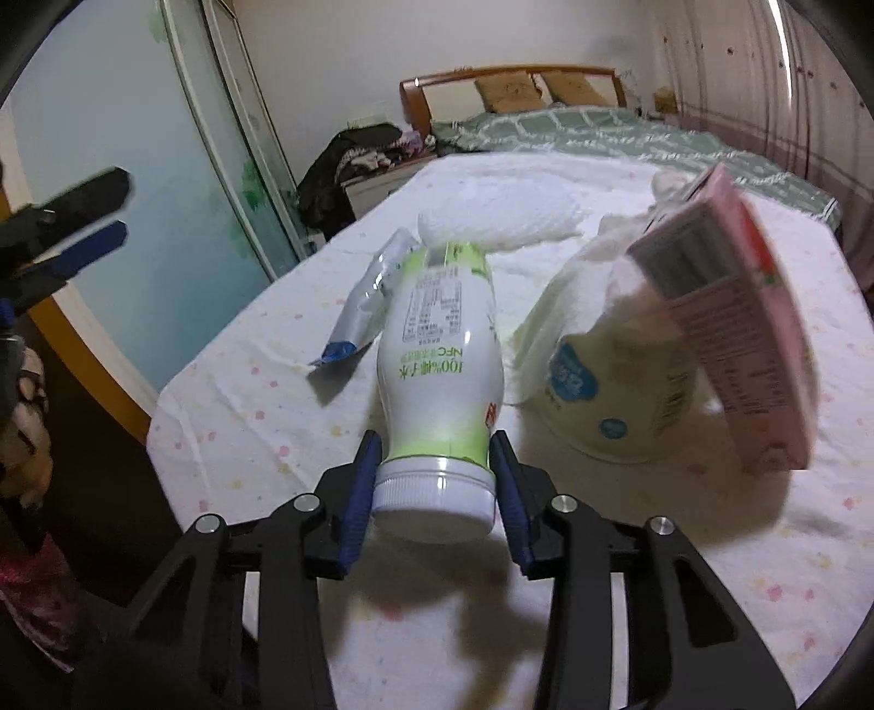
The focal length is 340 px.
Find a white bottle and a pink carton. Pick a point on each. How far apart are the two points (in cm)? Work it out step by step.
White bottle: at (438, 363), depth ~ 11.1 cm
Pink carton: at (705, 255), depth ~ 7.2 cm
Difference across the image ~ 8.6 cm
Depth difference = 11.1 - 7.2 = 3.9 cm
Distance = sqrt(difference across the image**2 + depth difference**2) = sqrt(8.6**2 + 3.9**2) = 9.4 cm
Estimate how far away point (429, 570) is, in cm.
11.4
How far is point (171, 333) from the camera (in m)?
0.38
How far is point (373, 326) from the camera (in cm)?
20.5
